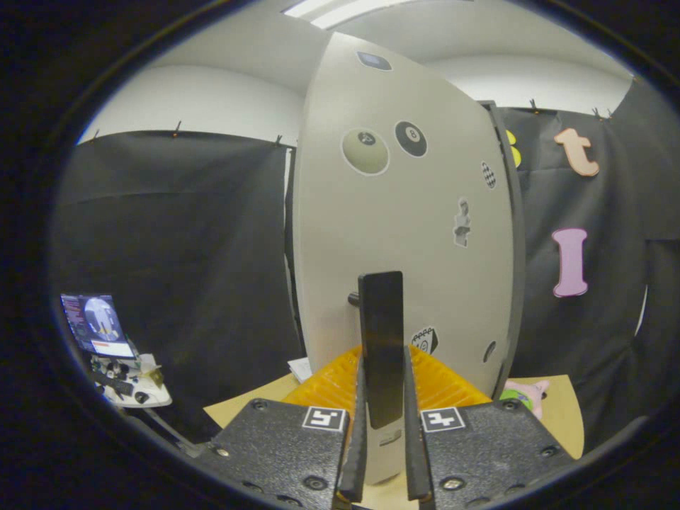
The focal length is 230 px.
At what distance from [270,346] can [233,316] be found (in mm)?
300

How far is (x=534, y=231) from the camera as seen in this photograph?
671mm

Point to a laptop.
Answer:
[96,326]

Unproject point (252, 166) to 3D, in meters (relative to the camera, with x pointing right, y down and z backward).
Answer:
(-0.542, -0.593, -1.225)

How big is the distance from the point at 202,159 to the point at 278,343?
49.84 inches

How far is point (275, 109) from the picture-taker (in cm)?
153.8

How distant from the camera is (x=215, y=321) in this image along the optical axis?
104.8cm

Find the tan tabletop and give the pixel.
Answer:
(561, 411)

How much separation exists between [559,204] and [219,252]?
1.584 metres

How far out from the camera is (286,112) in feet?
5.276

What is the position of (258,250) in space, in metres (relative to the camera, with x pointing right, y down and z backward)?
(-0.459, -0.032, -1.242)

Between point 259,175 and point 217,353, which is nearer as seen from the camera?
point 217,353

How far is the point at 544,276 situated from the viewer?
2.130ft

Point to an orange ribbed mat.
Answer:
(331, 382)

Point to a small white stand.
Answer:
(136, 389)

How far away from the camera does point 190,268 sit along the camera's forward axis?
1.000m

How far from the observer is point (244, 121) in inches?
53.61

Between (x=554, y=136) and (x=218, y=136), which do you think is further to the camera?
(x=218, y=136)

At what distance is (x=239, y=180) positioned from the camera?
1.177 metres

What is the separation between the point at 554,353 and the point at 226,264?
5.464 ft

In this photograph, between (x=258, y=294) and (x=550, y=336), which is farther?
(x=258, y=294)
